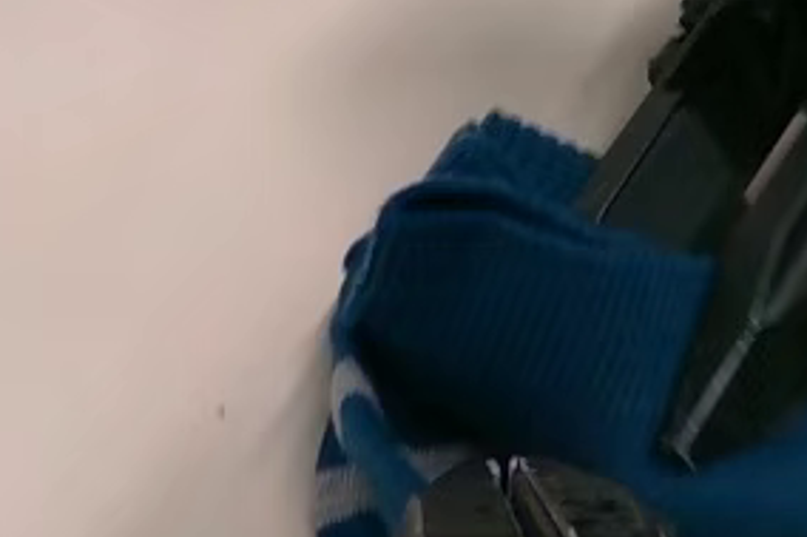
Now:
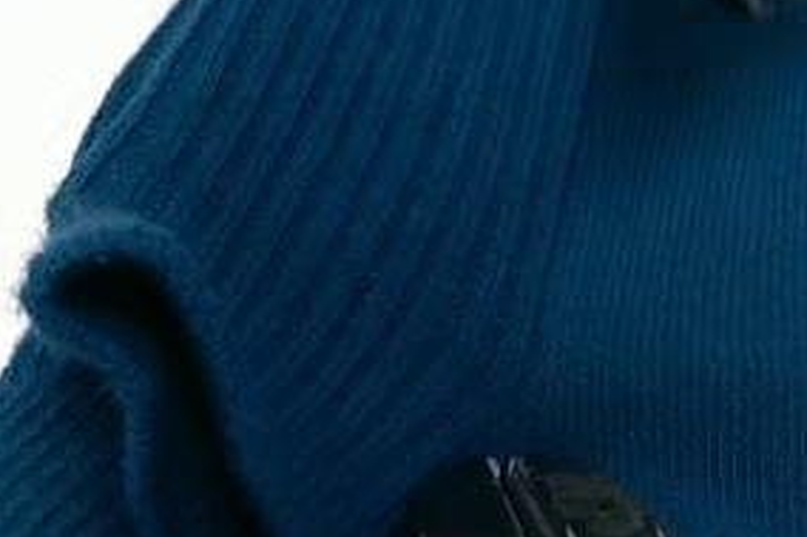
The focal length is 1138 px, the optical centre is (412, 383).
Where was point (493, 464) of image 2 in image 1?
on the gripper
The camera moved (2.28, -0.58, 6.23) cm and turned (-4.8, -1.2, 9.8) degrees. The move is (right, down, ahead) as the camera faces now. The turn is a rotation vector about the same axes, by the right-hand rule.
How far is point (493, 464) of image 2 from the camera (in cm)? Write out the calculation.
In image 1: it moves with the camera, so can't triangulate
Depth by eye ≈ 9.2 cm
